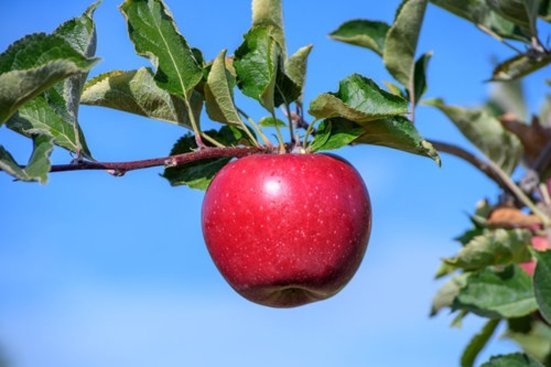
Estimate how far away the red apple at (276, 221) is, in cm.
103.2
